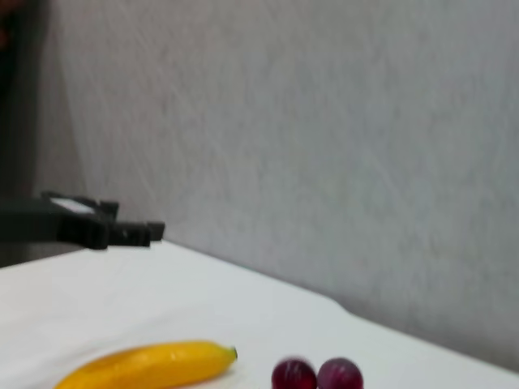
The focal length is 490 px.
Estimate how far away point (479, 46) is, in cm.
51.9
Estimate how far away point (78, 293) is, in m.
0.65
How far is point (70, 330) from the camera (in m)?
0.56
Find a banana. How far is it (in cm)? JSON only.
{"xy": [150, 365], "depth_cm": 44.0}
